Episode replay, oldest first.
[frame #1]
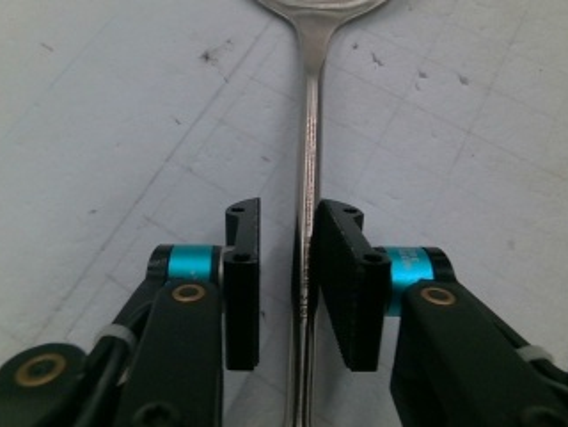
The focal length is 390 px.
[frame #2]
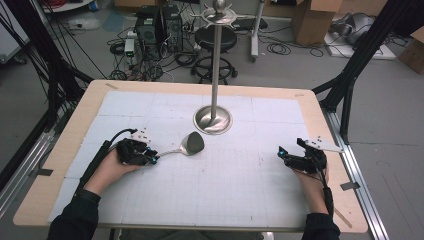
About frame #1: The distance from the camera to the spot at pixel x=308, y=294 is 3.8 inches.
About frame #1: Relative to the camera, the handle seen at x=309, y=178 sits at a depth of 4.8 inches.
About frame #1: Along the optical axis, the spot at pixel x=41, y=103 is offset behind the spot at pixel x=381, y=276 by 2.0 inches.
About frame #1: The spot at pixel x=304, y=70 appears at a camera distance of 5.3 inches.
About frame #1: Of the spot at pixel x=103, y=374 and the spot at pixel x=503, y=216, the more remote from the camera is the spot at pixel x=503, y=216.
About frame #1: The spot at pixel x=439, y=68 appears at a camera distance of 5.6 inches.
